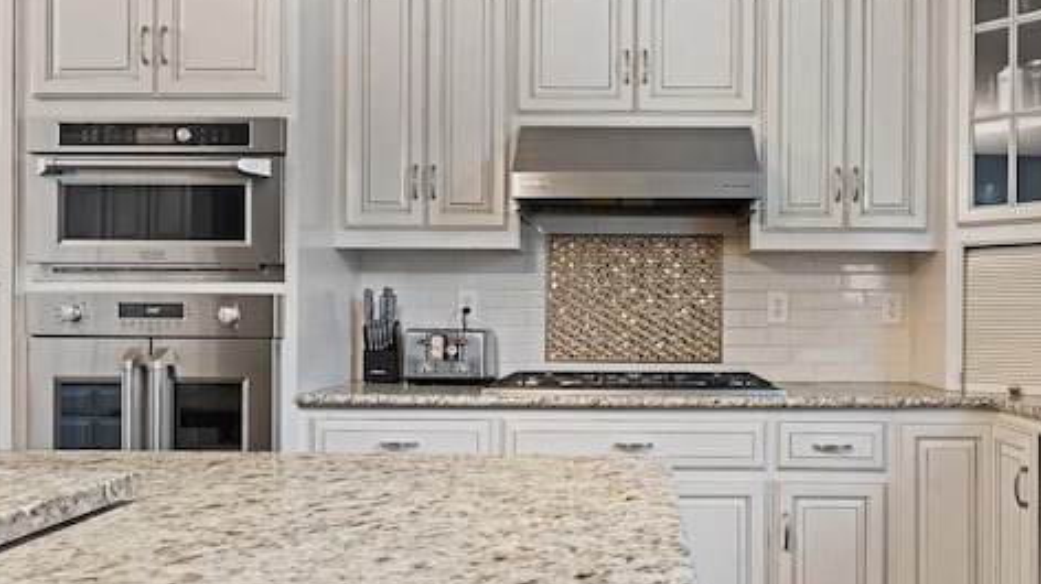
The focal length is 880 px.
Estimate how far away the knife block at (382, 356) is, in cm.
309.2
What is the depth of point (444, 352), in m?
3.096
